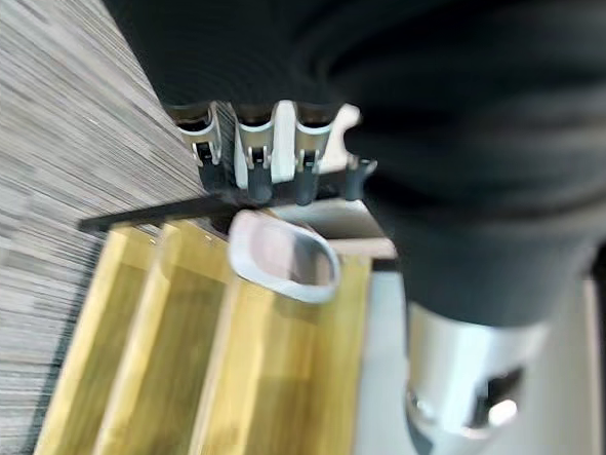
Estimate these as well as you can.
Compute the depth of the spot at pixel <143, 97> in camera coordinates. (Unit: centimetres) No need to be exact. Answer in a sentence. The distance from the camera to the spot at pixel <143, 97> is 74 centimetres.
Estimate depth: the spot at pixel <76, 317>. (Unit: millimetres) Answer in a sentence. Seen from the camera, the spot at pixel <76, 317> lies at a depth of 589 millimetres.
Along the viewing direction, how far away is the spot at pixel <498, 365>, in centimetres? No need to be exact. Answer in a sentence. The range from the camera to the spot at pixel <498, 365> is 5 centimetres.
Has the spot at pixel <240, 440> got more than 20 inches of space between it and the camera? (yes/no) No
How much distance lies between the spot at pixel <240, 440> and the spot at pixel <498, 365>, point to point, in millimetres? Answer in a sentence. The estimated distance from the spot at pixel <498, 365> to the spot at pixel <240, 440> is 370 millimetres.
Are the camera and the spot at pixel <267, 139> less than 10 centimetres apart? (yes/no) No
